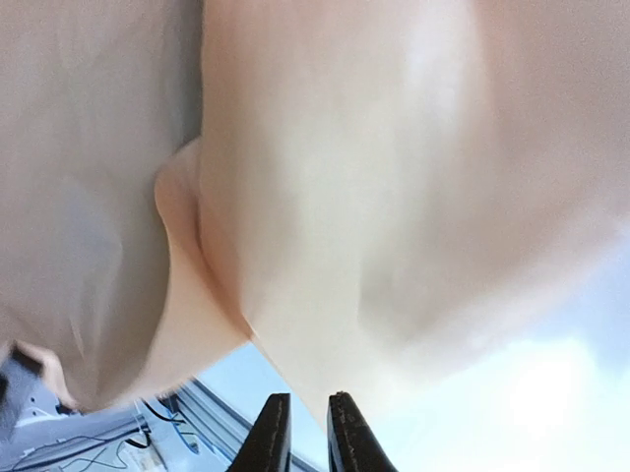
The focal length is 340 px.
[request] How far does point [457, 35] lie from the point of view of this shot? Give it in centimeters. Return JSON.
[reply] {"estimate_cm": 10.5}
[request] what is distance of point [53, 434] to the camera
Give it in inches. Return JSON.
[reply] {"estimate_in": 18.6}
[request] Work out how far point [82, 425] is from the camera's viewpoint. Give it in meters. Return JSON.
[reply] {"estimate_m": 0.520}
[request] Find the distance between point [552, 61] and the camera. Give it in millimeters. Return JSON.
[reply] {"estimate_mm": 86}
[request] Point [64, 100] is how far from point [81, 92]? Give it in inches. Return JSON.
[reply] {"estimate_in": 0.5}
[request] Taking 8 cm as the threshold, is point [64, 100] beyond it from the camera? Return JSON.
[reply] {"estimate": true}
